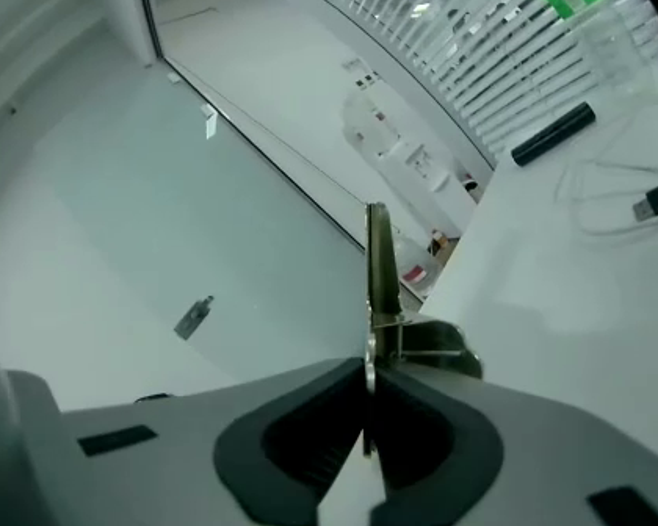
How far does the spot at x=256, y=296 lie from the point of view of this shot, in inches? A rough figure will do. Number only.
44
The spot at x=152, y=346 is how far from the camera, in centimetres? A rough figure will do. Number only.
122
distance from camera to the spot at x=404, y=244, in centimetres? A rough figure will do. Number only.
149
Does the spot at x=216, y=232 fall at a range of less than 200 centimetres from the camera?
yes
